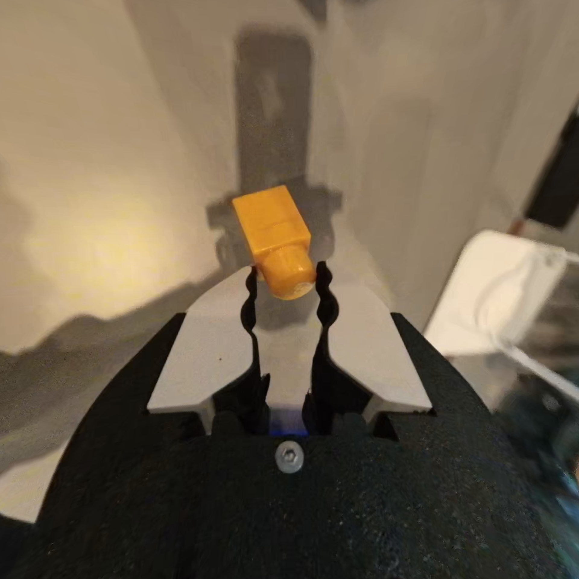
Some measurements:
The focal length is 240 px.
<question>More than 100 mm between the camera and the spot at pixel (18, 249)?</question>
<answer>yep</answer>
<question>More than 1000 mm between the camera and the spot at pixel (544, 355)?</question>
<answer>yep</answer>
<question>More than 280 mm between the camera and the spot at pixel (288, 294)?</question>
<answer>nope</answer>
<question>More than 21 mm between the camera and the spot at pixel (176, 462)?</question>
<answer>yep</answer>
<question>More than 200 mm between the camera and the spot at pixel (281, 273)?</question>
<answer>nope</answer>
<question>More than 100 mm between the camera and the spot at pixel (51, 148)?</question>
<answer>yep</answer>
